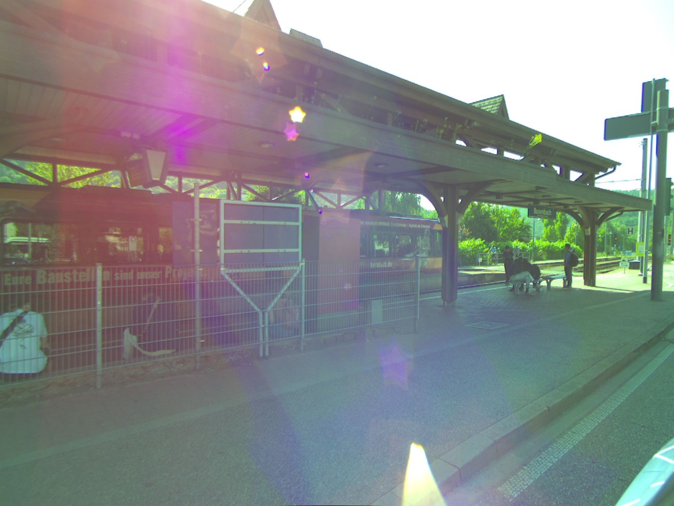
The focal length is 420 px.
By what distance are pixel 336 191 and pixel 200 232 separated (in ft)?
69.7

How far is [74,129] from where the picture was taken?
5512mm

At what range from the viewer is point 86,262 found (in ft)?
40.1

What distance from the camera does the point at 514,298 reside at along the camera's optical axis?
12.5m

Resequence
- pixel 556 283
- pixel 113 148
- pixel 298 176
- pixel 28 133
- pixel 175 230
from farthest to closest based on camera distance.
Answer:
1. pixel 556 283
2. pixel 298 176
3. pixel 113 148
4. pixel 28 133
5. pixel 175 230

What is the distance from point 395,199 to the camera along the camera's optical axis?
4183cm

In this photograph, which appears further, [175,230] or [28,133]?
[28,133]

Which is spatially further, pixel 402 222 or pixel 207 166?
pixel 402 222

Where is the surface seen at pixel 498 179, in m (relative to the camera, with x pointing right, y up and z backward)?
(3.89, 1.70, -10.06)

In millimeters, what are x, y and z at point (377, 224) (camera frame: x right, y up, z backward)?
(1969, 1349, -20487)

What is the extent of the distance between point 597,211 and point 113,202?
18.2 meters

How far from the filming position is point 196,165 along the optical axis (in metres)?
8.11

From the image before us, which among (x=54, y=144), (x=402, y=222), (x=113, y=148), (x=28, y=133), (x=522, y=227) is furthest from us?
(x=522, y=227)

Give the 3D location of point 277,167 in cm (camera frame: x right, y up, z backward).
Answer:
(-121, 169, -855)

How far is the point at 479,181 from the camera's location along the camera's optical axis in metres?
10.3

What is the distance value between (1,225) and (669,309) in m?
18.7

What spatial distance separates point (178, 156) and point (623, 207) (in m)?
18.6

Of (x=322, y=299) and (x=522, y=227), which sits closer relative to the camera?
(x=322, y=299)

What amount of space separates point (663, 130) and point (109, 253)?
55.7 feet

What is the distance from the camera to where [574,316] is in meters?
9.05

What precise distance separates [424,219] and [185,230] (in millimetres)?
19345

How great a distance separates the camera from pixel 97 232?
14669 mm

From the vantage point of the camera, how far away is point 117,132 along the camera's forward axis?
6.10m
